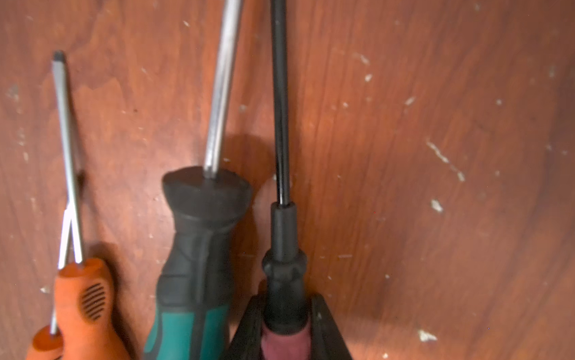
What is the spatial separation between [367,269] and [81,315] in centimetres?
11.1

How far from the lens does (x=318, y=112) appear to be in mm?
74

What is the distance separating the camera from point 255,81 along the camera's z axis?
7.3cm

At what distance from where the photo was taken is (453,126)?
7.3 centimetres

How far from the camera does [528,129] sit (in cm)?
7.1

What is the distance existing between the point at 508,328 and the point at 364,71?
0.364 ft

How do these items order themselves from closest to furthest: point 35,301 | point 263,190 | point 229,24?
point 229,24 → point 263,190 → point 35,301

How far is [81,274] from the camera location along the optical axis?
0.087m

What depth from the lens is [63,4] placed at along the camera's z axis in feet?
0.234

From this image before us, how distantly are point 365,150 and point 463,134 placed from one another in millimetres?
31

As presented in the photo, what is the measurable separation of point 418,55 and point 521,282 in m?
0.088

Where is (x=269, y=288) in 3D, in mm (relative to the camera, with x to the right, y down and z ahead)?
(-6, 35, 79)

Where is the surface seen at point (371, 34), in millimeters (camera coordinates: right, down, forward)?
(25, -40, 67)

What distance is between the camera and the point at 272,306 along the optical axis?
0.259 feet

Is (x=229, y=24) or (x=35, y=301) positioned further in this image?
(x=35, y=301)

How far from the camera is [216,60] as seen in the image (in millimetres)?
66

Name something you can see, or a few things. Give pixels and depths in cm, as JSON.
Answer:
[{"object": "green-handled screwdriver", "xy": [191, 296], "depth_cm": 6.7}]
